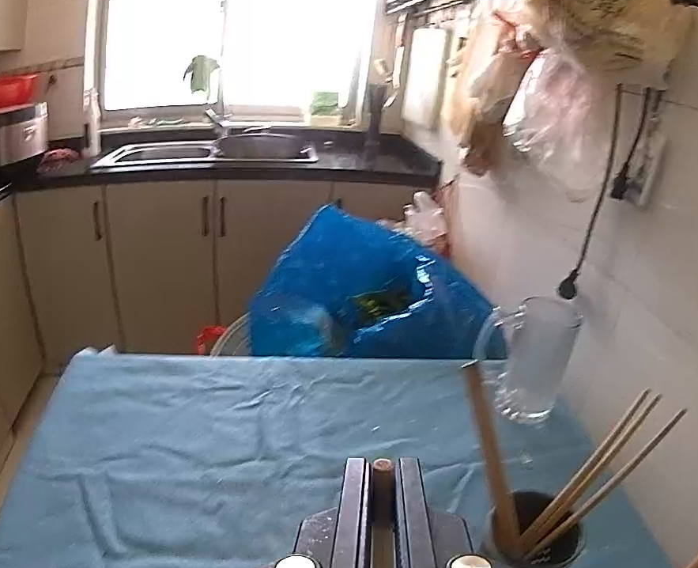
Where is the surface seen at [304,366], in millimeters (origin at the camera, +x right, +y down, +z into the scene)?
(-62, 113, 662)

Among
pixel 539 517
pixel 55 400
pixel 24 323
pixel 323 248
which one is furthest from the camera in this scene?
pixel 24 323

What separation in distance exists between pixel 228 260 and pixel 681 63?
4.538ft

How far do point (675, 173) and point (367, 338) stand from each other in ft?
1.719

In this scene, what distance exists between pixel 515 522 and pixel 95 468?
427 millimetres

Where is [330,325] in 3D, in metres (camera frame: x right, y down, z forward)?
(-0.035, 0.078, 0.920)

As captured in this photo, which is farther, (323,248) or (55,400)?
(323,248)

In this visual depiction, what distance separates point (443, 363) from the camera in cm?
70.4

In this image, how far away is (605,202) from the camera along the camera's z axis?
718 millimetres

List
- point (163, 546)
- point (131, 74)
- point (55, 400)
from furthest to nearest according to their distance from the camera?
point (131, 74), point (55, 400), point (163, 546)

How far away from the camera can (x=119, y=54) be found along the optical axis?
1.793 meters

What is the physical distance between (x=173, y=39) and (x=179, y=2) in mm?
171

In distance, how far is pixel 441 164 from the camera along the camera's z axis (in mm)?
1534

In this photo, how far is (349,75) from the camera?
1.970 m

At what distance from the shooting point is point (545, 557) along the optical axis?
341mm

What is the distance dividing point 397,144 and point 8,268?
1.523m

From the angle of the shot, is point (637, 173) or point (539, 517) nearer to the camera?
point (539, 517)

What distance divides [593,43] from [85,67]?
192.4 cm

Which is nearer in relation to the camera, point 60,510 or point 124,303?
point 60,510

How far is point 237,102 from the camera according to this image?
1967 mm

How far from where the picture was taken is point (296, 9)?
1.819 m

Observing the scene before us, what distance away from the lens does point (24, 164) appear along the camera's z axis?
4.586ft

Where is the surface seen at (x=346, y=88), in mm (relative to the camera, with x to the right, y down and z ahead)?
(-20, -853, 1993)
